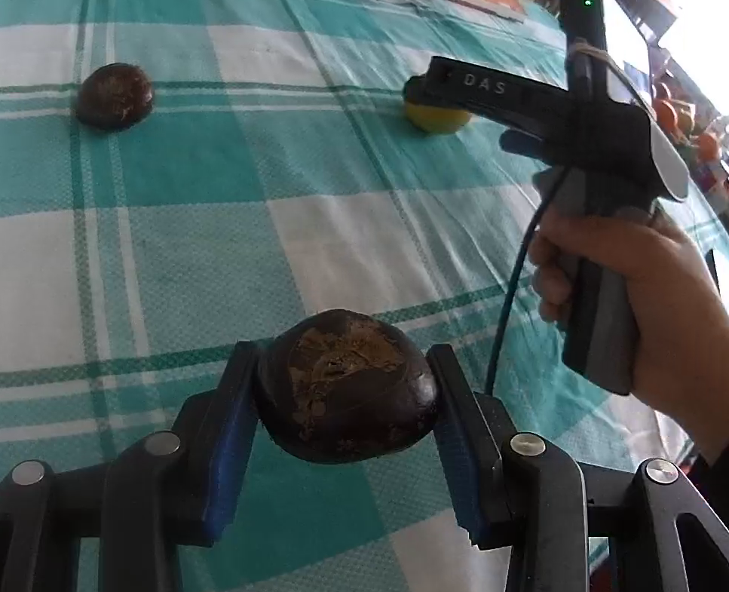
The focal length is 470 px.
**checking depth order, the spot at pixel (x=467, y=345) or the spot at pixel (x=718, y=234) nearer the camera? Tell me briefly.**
Pretty sure it's the spot at pixel (x=467, y=345).

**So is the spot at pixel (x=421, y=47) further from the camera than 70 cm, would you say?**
No

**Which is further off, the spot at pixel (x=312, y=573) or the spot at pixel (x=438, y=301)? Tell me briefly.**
Looks like the spot at pixel (x=438, y=301).

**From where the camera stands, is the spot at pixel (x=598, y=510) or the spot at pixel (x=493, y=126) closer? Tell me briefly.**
It's the spot at pixel (x=598, y=510).

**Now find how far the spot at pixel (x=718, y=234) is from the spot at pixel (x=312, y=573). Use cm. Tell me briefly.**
Straight line: 68.6 cm.

